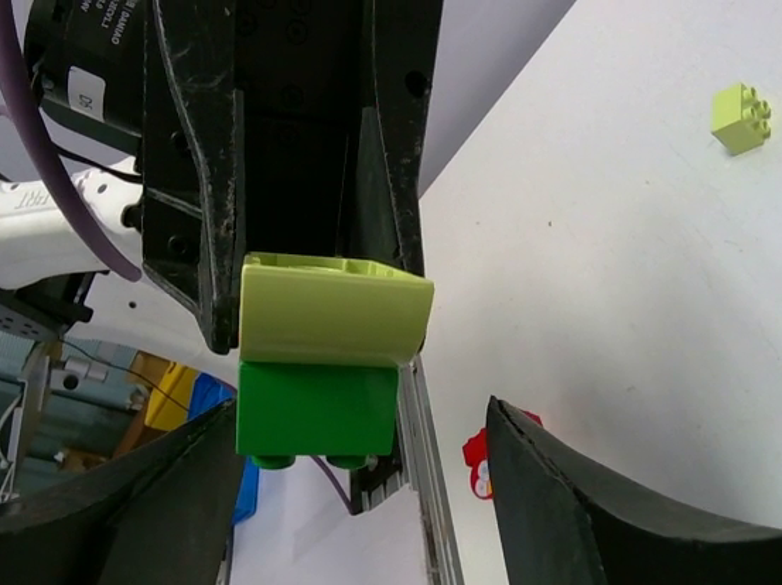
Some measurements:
(1) How far forward until the jaws are level with the small pale yellow-green brick seen at x=740, y=126, in cm? Round it. Say it as you would aloud.
Solution: Twenty-six centimetres
(2) Would the gripper have to move left or right to meet the small pale yellow-green brick seen at x=740, y=126?
Solution: Right
